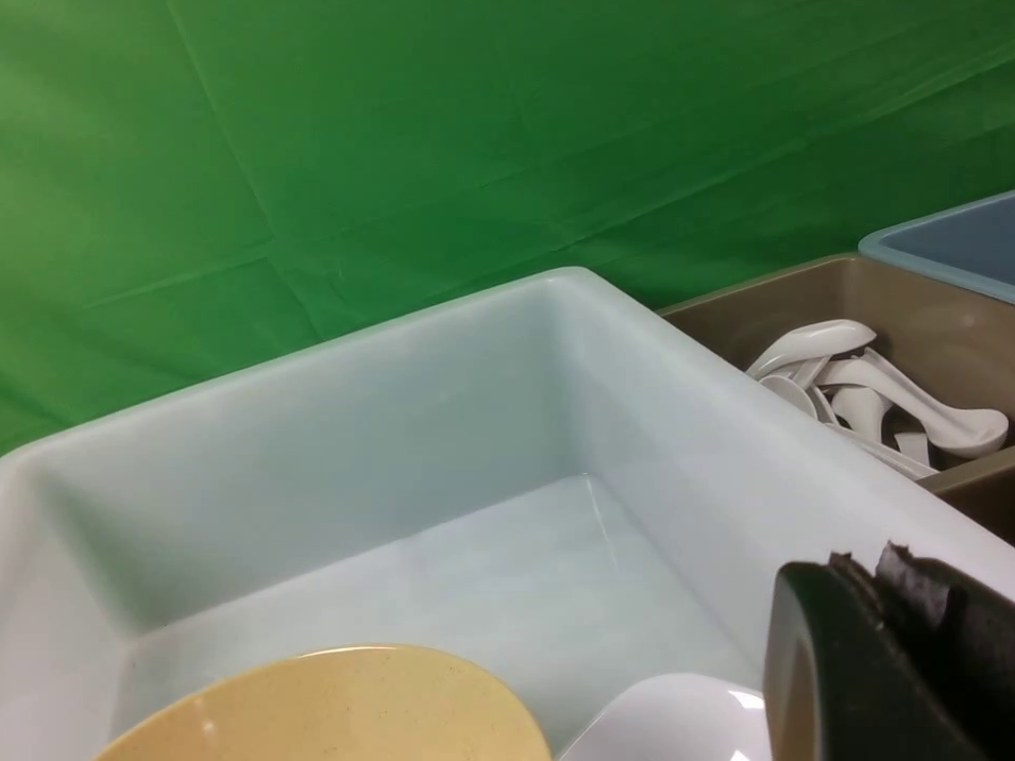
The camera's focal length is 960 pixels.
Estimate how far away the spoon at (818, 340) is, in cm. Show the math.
True span ≈ 7.7 cm
Edges: (756, 359), (867, 326)
Span in pixels = √((867 - 756)² + (359 - 326)²) = 116 px
Distance from the camera = focal length · true span / span in pixels = 960 · 7.7 / 116 = 63.7 cm
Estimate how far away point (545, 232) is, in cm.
64.7
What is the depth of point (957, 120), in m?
0.690
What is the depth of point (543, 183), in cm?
63.4
